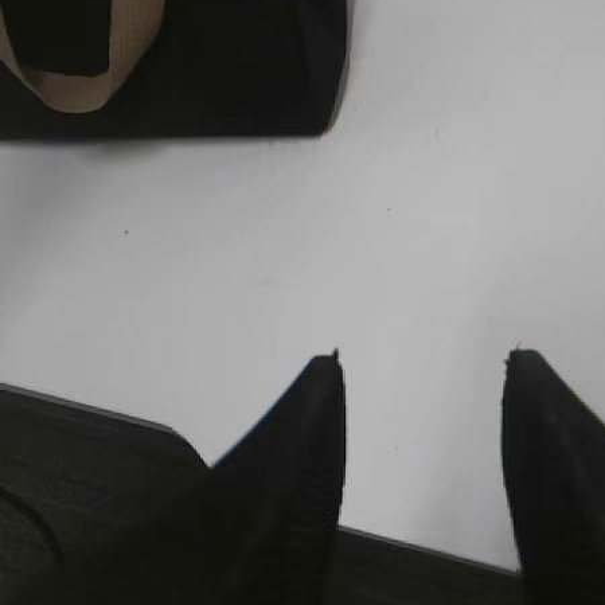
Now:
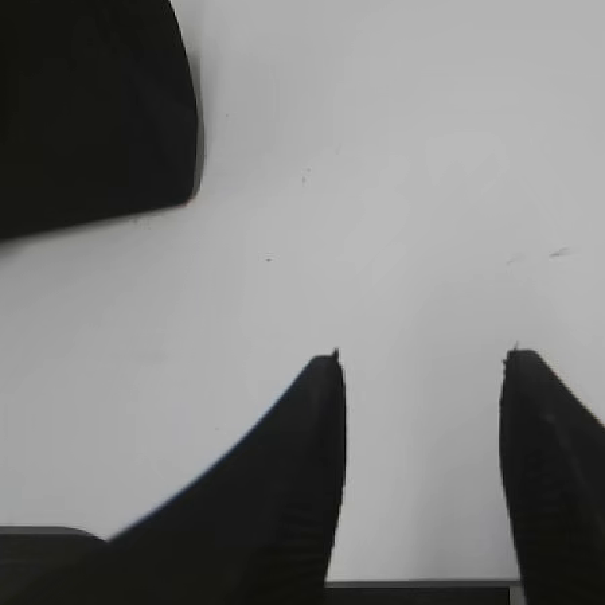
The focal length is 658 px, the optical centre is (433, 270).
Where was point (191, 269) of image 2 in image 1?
[313, 203]
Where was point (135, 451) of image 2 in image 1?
[234, 366]
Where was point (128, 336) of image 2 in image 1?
[245, 256]
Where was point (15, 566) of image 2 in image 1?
[110, 448]
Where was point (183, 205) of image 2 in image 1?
[316, 138]
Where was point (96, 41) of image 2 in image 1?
out of view
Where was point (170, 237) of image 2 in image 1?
[299, 167]
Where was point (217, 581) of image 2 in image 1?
on the gripper
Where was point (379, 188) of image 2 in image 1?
[510, 157]
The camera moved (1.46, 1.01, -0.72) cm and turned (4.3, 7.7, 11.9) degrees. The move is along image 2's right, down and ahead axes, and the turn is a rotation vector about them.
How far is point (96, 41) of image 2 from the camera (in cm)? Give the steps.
In image 1: out of view, so can't triangulate
Depth by eye ≈ 33.2 cm
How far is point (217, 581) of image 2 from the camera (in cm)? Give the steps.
In image 1: it moves with the camera, so can't triangulate
Depth by eye ≈ 5.8 cm
